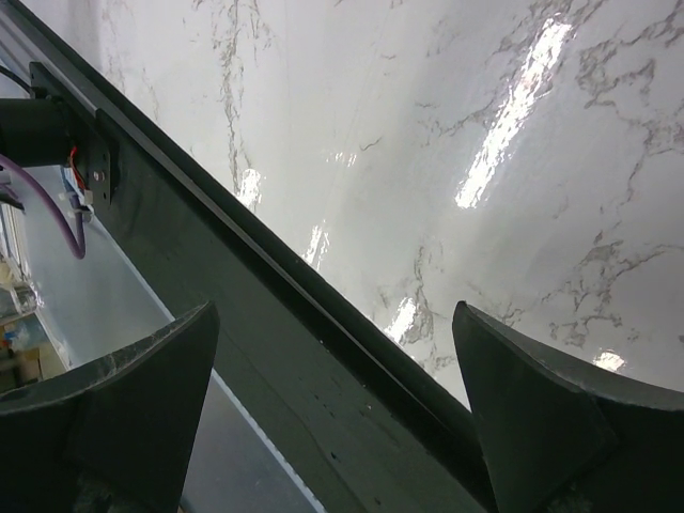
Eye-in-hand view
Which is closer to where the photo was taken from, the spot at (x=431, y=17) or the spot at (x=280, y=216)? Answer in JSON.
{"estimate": "spot at (x=431, y=17)"}
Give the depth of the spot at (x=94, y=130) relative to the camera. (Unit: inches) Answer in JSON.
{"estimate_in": 14.5}
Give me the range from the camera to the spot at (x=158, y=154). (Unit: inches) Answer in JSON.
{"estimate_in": 13.0}
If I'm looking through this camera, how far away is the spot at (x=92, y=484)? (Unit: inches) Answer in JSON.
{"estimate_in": 2.9}
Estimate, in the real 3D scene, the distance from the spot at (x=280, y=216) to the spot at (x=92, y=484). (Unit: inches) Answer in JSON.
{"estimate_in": 7.0}
